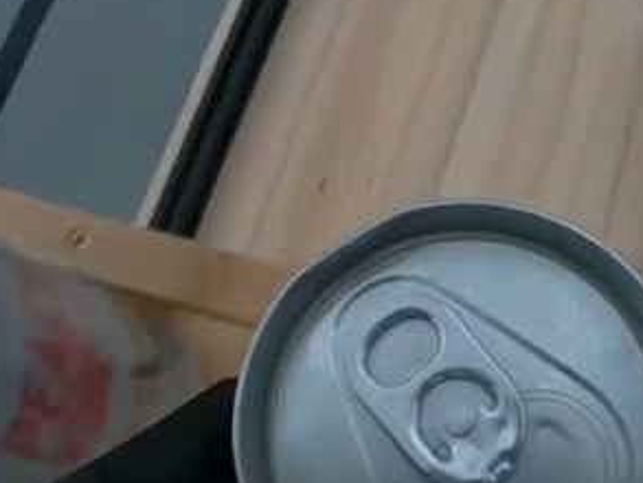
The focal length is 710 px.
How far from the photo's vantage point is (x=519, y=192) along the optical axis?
15.28 inches

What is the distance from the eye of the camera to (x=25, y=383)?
13.6 centimetres

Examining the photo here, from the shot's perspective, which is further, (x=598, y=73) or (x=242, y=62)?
(x=242, y=62)

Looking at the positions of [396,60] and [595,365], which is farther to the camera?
[396,60]

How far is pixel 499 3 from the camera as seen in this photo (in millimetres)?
433

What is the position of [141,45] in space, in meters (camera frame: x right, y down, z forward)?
(-0.372, -0.411, 1.596)

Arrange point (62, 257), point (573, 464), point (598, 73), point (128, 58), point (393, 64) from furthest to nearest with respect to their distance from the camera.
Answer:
point (128, 58)
point (393, 64)
point (598, 73)
point (62, 257)
point (573, 464)

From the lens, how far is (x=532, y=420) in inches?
2.97

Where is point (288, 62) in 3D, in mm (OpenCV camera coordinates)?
(-19, -110, 455)

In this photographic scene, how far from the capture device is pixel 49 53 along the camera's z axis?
1.653m

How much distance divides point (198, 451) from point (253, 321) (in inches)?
5.49

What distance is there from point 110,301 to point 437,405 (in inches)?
4.90

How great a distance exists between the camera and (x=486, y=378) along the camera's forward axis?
7.6 centimetres

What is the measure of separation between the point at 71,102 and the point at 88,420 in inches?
60.67

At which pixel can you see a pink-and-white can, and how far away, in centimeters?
(472, 435), 7.5 centimeters

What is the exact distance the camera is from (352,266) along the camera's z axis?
3.42 inches

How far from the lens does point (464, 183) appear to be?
1.308ft
